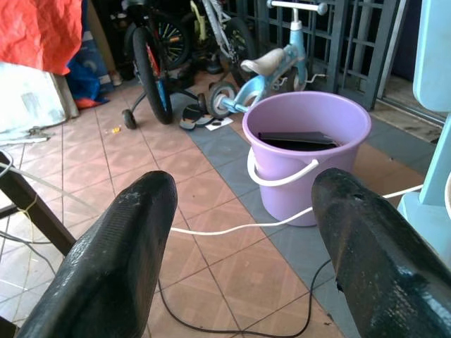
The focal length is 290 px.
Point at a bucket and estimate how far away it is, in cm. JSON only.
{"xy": [284, 172], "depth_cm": 74.0}
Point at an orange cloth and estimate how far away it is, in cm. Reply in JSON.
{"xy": [39, 29], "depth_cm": 145.2}
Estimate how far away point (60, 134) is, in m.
1.54
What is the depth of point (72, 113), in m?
1.65
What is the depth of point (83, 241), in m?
0.06
